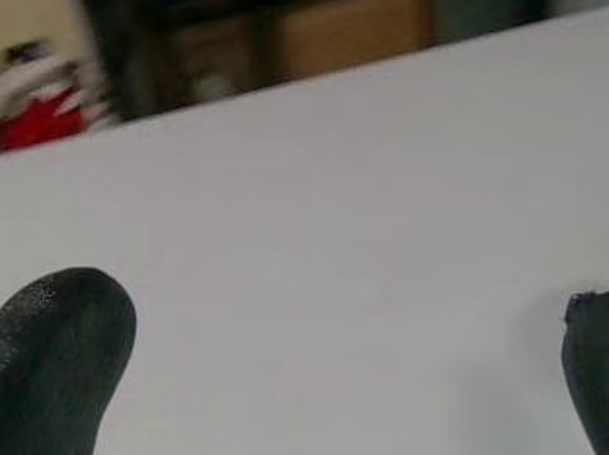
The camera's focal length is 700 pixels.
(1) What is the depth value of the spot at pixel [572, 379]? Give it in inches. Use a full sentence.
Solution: The camera depth at the spot at pixel [572, 379] is 3.9 in.
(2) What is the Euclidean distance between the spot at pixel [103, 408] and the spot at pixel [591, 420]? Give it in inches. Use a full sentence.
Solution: The vector from the spot at pixel [103, 408] to the spot at pixel [591, 420] has a length of 2.6 in.
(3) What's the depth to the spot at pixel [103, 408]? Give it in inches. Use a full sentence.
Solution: Along the camera's viewing axis, the spot at pixel [103, 408] is 3.5 in out.
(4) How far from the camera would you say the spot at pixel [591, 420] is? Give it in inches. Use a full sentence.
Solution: The distance from the camera to the spot at pixel [591, 420] is 3.7 in.
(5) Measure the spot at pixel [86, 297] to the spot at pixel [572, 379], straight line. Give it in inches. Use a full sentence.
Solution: Between the spot at pixel [86, 297] and the spot at pixel [572, 379], the distance is 2.7 in.
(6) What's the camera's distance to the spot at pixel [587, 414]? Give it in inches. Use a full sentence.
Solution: The camera sees the spot at pixel [587, 414] at a depth of 3.7 in.
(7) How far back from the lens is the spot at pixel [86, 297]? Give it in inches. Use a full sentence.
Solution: The distance from the camera to the spot at pixel [86, 297] comes out to 3.4 in.
